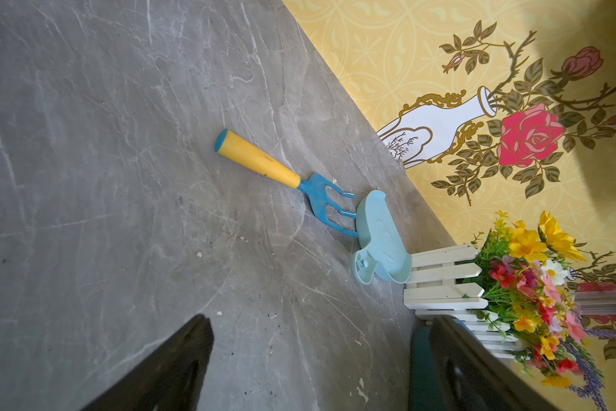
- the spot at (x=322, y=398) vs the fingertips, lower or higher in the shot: lower
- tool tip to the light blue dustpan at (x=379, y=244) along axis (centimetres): 25
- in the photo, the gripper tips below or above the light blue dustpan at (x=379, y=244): below
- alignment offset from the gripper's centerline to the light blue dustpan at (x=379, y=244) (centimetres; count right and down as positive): [+10, +16]
